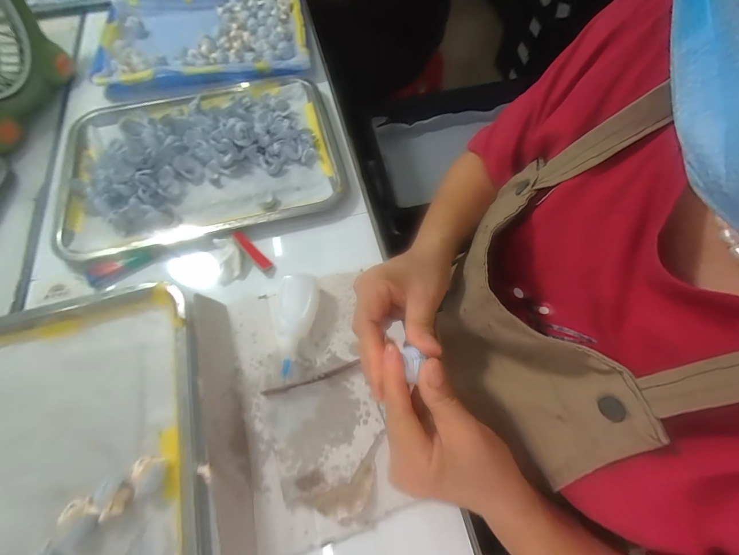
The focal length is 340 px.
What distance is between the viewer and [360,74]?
3.405ft

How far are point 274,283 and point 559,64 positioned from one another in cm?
33.3

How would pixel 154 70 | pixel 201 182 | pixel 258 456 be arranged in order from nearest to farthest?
1. pixel 258 456
2. pixel 201 182
3. pixel 154 70

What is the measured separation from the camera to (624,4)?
0.224 m

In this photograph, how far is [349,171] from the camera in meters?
0.452

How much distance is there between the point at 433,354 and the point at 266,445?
7.43 inches

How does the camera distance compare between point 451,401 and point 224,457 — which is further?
point 224,457

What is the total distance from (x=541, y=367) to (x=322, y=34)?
86.8cm

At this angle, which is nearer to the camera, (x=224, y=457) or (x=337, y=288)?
(x=224, y=457)

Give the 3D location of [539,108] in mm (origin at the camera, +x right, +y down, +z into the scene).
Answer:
(141, -140, 283)

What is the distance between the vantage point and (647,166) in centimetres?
19.7

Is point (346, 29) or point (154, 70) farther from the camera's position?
point (346, 29)

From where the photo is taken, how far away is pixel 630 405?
183 millimetres

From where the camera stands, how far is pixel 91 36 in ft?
1.963

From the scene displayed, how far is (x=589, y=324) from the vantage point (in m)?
0.221

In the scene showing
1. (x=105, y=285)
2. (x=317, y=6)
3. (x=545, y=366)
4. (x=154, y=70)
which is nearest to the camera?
(x=545, y=366)

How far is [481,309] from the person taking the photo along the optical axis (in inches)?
9.34

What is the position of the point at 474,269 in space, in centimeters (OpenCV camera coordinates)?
(7.9, -0.6, 25.9)

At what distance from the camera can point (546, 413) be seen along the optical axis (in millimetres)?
222

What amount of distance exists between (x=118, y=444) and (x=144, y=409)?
0.033m

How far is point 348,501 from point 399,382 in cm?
14.2

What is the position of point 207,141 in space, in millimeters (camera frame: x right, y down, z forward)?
(-213, -178, 449)

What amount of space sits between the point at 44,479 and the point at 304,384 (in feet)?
0.763
